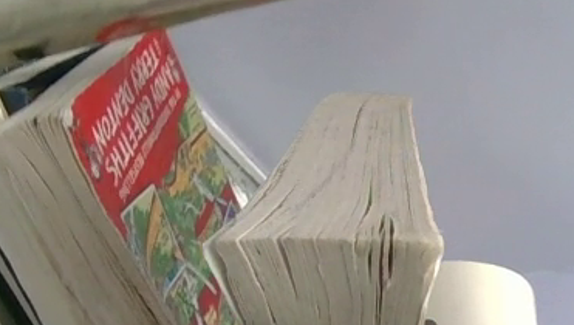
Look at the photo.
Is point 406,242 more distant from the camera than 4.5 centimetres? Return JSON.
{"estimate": true}
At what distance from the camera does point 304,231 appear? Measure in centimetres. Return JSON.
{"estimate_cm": 10.0}
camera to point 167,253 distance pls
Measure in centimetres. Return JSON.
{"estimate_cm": 28.0}
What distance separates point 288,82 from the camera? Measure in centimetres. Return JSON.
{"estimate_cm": 60.1}
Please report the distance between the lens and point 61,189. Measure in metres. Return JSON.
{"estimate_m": 0.238}
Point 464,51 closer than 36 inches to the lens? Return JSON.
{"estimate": true}
